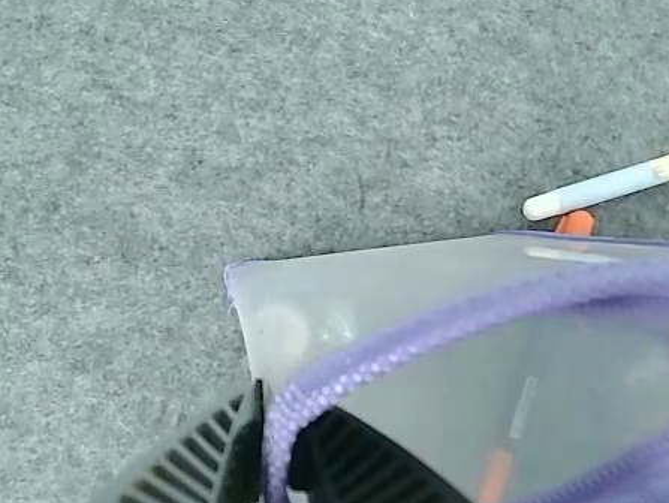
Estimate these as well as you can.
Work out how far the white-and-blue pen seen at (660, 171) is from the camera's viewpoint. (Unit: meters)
0.320 meters
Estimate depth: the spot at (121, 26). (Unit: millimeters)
327 millimeters
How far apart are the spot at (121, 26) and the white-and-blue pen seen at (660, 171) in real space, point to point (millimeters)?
261 millimeters
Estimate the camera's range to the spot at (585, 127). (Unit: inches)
13.1 inches
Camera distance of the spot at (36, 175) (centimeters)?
30.8 centimeters
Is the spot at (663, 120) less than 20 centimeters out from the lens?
no
